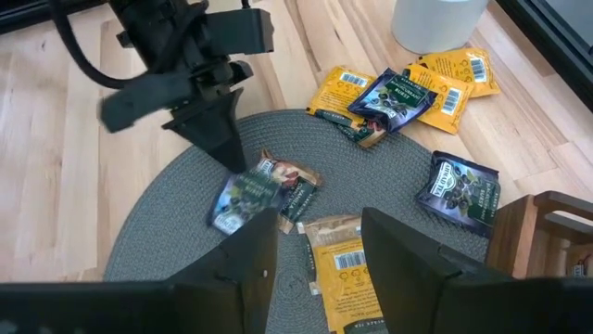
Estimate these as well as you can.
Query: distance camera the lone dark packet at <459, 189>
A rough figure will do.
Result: The lone dark packet at <459, 189> has a depth from the camera of 27 centimetres.
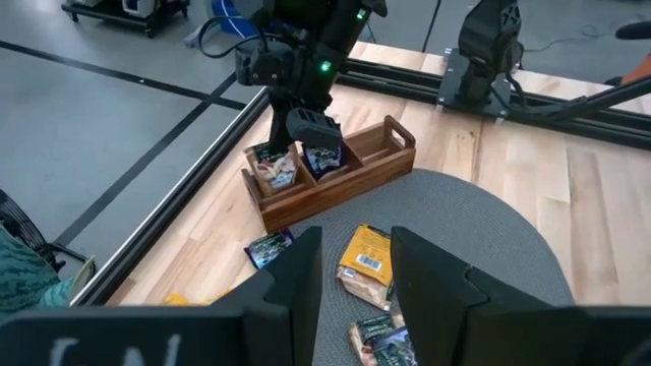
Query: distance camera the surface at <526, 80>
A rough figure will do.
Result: The surface at <526, 80> has a depth from the camera of 66 centimetres.
